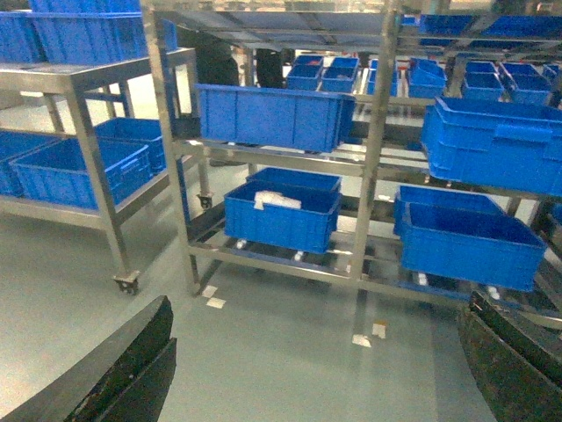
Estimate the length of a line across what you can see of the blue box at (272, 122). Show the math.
Actual span ≈ 16.8 cm
Edges: (271, 145), (276, 88)
Span in the image = sqrt((276 - 271)^2 + (145 - 88)^2) = 57 px
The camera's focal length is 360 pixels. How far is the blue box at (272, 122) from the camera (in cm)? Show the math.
Distance from the camera = focal length * actual span / span in the image = 360 * 16.8 / 57 = 106.1 cm
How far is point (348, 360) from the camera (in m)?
1.24
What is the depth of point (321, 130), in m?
1.05
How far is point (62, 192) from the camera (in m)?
1.36
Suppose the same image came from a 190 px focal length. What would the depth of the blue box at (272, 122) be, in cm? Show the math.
Distance from the camera = focal length * actual span / span in the image = 190 * 16.8 / 57 = 56.0 cm
